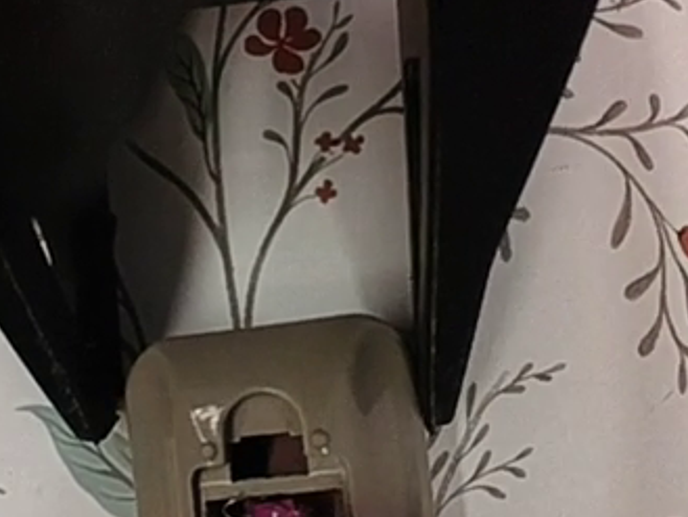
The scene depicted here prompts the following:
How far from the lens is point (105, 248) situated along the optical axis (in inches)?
5.21

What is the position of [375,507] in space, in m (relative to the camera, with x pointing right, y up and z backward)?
(0.005, -0.038, -0.105)

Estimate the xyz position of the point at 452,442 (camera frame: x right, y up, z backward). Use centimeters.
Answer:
(2.0, -3.3, -12.5)

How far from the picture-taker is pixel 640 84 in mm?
140

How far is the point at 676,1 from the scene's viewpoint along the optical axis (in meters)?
0.145

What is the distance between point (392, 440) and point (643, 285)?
6.0 cm

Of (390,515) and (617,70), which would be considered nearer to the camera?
(390,515)

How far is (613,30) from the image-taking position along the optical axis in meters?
0.143

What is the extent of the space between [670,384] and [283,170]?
0.086 m

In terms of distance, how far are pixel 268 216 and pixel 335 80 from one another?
0.032 m

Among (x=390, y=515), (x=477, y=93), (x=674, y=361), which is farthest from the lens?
(x=674, y=361)

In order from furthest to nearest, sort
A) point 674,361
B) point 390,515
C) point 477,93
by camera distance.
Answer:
point 674,361 → point 390,515 → point 477,93

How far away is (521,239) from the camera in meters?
0.133

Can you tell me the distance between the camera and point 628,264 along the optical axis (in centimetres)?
13.1

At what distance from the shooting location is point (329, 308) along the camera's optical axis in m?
0.132

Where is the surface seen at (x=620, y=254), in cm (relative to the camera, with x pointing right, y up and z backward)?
(5.4, 0.1, -13.2)

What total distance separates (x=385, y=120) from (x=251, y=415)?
6.5 cm

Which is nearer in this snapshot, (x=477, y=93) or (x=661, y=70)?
(x=477, y=93)

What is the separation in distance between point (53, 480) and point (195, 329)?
0.041 m

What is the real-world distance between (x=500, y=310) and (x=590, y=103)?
0.048 m

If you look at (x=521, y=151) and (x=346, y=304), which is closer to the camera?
(x=521, y=151)

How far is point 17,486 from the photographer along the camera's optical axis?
0.126 m

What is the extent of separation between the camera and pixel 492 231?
0.095 m
